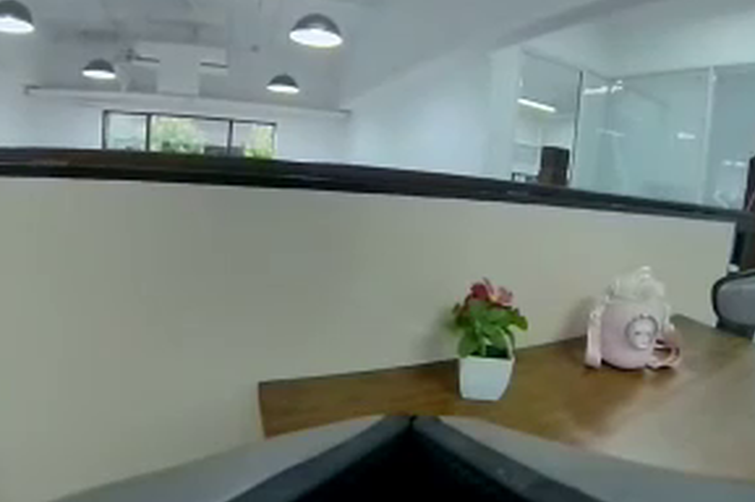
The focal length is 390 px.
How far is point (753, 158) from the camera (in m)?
1.34
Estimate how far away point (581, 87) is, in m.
3.97
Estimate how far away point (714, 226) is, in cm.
92.8
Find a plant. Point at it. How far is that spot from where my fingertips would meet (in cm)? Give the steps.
Where the fingertips would meet: at (427, 407), depth ≈ 11.0 cm
Plant: at (487, 317), depth ≈ 47.8 cm
Ahead = object depth - fingertip depth = 47.8 - 11.0 = 36.8 cm
Right of the fingertips ≈ 10.0 cm
Down from the fingertips ≈ 6.0 cm
Distance = sqrt(ahead^2 + right^2 + down^2) = sqrt(36.8^2 + 10.0^2 + 6.0^2) = 38.6 cm
